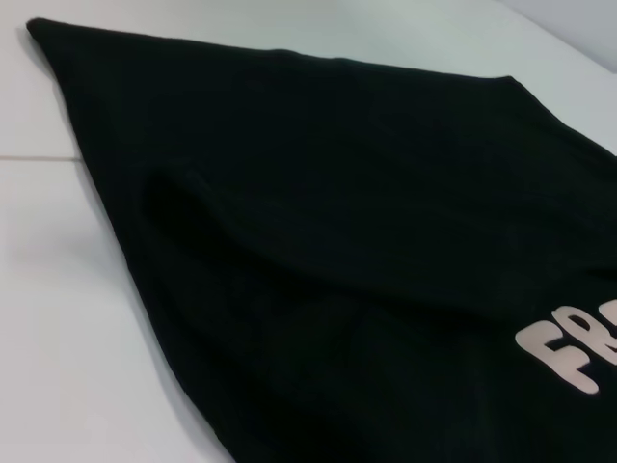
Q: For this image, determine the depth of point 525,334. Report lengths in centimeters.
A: Its depth is about 32.4 cm.
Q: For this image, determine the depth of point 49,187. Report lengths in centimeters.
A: Its depth is about 29.7 cm.
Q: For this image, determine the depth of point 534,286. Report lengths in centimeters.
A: Its depth is about 36.0 cm.
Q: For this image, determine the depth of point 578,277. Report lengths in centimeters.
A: Its depth is about 39.0 cm.
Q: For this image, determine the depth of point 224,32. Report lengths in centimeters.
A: Its depth is about 53.6 cm.
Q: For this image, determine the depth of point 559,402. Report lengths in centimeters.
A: Its depth is about 29.0 cm.
